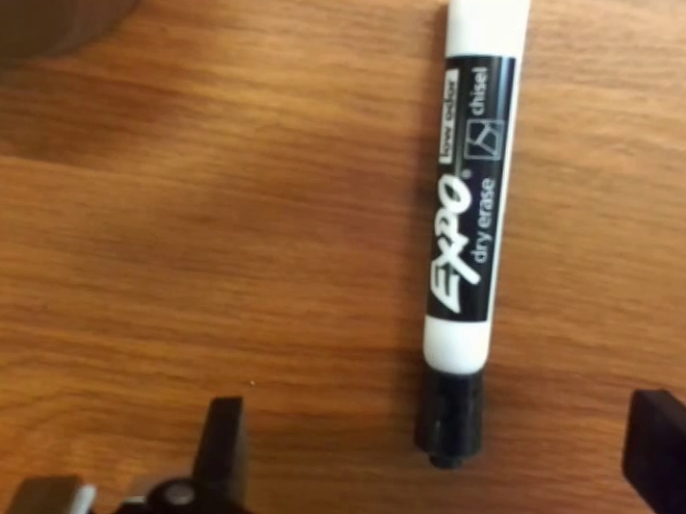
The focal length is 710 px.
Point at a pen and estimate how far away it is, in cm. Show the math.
Pixel: (468, 279)
Edges: (433, 223), (500, 230)
Span in pixels = √((500 - 433)² + (230 - 223)²) = 67 px
Actual span ≈ 1.7 cm
Distance = focal length · actual span / span in pixels = 710 · 1.7 / 67 = 18.0 cm
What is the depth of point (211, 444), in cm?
13.2
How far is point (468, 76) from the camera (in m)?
0.174
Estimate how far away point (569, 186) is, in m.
0.191
